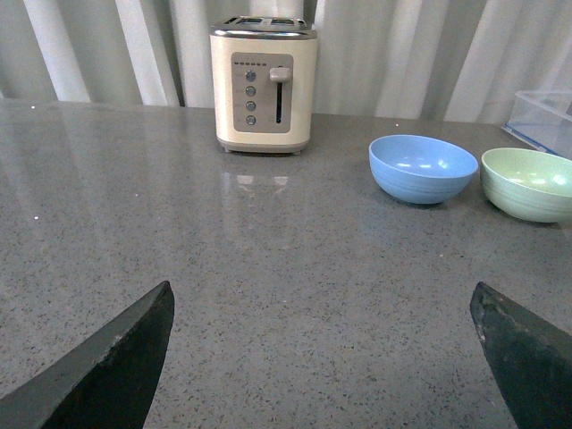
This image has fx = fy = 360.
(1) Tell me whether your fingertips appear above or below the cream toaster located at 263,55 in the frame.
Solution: The fingertips appear below the cream toaster located at 263,55 in the frame.
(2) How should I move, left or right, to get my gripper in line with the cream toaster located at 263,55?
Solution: With the gripper as reference, the cream toaster located at 263,55 sits to the left.
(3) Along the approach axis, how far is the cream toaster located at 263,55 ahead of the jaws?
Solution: The approach depth from the fingertips to the cream toaster located at 263,55 is about 17.5 inches.
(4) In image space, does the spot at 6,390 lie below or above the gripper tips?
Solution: The spot at 6,390 appears below the gripper tips in the picture.
